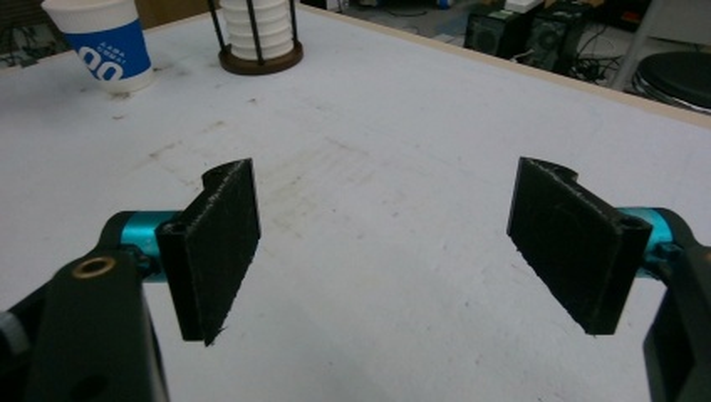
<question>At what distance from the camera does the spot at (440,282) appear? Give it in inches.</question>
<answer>About 8.7in from the camera.</answer>
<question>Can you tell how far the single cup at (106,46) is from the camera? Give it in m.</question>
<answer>The single cup at (106,46) sits about 0.370m away.</answer>
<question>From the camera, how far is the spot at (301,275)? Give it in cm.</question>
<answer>22.6cm or so.</answer>
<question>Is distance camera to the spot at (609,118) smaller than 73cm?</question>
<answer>yes</answer>
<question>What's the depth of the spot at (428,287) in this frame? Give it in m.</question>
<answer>I'd estimate 0.218m.</answer>
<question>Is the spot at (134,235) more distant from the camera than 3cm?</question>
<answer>yes</answer>
